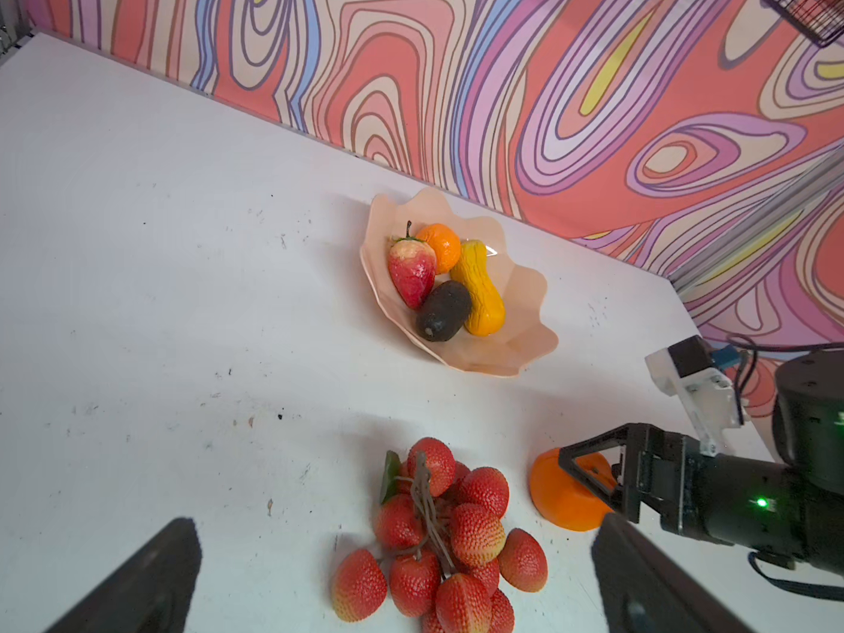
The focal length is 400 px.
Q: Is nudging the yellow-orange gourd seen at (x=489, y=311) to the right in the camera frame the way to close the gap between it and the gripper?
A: no
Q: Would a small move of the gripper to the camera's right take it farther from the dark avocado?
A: no
